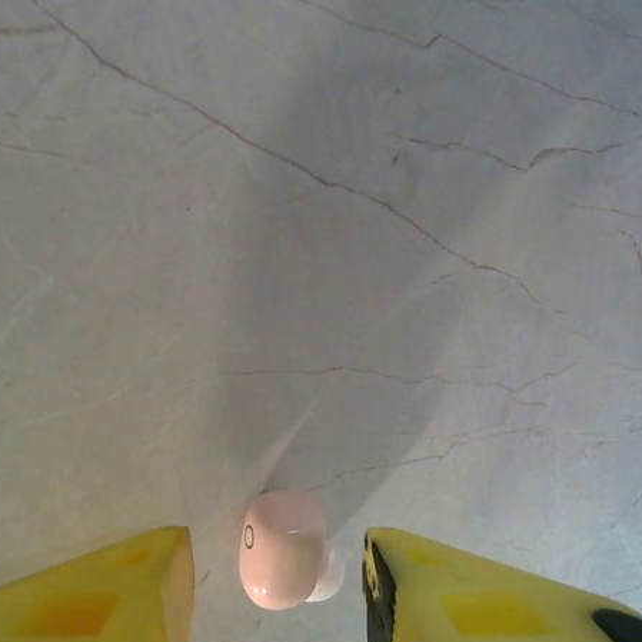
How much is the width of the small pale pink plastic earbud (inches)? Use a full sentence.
The estimated width of the small pale pink plastic earbud is 0.7 in.
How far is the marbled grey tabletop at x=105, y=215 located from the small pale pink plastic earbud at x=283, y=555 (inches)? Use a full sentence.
A string stretched from the marbled grey tabletop to the small pale pink plastic earbud would measure 2.5 in.
